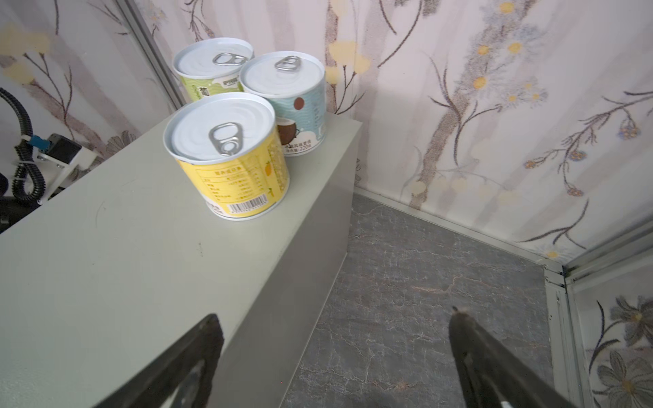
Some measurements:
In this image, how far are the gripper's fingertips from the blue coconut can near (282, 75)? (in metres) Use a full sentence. The blue coconut can near (282, 75) lies roughly 0.194 m from the fingertips.
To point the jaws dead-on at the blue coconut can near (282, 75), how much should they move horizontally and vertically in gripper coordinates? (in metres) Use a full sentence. Aligning the claw with the blue coconut can near (282, 75) in gripper coordinates takes 0.045 m left and 0.085 m up.
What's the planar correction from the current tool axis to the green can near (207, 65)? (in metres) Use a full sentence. Pointing the fingers straight at the green can near (207, 65) calls for a shift of 0.119 m left and 0.093 m up.
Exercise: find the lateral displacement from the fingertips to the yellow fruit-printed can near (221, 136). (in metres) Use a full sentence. The left-right offset of the yellow fruit-printed can near (221, 136) with respect to the end effector is 0.077 m left.
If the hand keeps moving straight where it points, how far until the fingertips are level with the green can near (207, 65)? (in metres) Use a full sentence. The approach-axis offset between the TCP and the green can near (207, 65) is 0.188 m.
